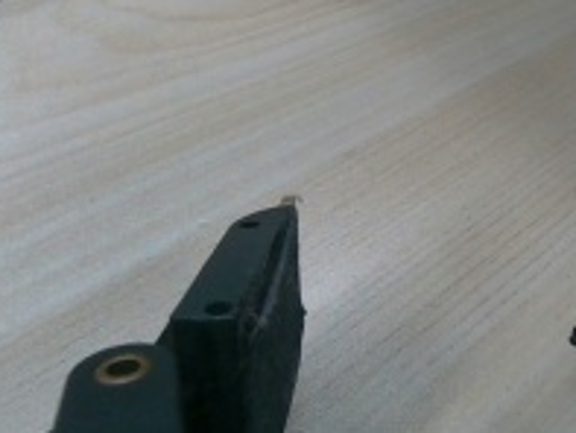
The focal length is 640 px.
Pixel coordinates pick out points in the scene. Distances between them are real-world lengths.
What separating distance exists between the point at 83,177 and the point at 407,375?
0.078 m

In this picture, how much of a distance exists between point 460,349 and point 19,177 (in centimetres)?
9.6

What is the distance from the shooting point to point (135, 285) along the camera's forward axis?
0.417 ft

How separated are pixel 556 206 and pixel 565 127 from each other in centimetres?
2.8

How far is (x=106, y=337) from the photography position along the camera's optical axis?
12.1cm

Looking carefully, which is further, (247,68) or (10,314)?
(247,68)

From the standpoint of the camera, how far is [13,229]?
0.430ft

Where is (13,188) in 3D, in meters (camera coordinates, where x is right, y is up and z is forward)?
(-0.053, 0.006, 0.136)

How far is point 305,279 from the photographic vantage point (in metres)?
0.131

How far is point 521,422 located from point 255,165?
0.256 ft

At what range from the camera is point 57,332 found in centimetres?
12.1

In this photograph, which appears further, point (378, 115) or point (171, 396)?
point (378, 115)

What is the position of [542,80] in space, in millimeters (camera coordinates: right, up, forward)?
(72, 39, 171)

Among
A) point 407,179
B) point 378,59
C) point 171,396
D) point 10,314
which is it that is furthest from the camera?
point 378,59

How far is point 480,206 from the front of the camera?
0.475 ft

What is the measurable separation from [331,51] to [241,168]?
0.046m

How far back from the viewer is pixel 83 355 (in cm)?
11.9

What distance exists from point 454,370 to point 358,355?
0.064 ft

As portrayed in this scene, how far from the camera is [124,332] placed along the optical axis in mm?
122

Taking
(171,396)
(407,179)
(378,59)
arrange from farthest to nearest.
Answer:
1. (378,59)
2. (407,179)
3. (171,396)

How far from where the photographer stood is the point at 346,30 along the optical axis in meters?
0.172

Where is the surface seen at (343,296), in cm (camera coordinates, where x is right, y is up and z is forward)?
(1.2, -1.6, 12.9)

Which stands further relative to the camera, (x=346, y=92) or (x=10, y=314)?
(x=346, y=92)
